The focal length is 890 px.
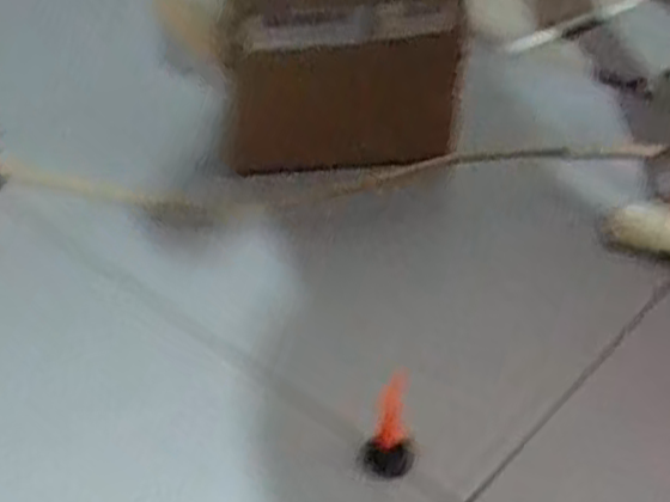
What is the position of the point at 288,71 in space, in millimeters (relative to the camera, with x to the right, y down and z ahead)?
(-46, -181, 895)

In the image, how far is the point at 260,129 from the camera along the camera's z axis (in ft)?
3.314

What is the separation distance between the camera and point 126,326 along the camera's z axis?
69.8 cm

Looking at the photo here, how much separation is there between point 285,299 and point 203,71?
1.268 feet

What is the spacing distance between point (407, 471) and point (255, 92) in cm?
50.0

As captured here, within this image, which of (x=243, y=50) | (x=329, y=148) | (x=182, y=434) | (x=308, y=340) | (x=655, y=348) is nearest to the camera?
(x=182, y=434)

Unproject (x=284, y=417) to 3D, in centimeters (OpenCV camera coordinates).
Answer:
(-3.6, 11.7, 62.5)

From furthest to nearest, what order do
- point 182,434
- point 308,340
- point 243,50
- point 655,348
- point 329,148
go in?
point 329,148
point 243,50
point 655,348
point 308,340
point 182,434

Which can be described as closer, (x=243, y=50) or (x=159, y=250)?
(x=159, y=250)

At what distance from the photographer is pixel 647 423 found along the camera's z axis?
0.778 m

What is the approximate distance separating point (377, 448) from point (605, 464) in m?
0.253

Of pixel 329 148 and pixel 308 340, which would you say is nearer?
pixel 308 340

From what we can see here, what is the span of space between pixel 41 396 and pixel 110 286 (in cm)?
12.3

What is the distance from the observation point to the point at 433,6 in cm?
83.0

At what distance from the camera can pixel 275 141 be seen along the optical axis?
1.022 m

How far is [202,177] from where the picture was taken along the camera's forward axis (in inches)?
32.90

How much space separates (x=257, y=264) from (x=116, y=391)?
0.151 metres

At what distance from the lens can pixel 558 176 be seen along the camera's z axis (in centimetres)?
85.6

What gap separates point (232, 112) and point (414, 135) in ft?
0.658

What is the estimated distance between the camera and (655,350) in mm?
751

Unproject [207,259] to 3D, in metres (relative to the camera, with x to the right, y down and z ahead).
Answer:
(-0.103, 0.007, 0.719)

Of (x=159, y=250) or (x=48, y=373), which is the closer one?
(x=48, y=373)

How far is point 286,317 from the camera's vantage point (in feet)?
2.231
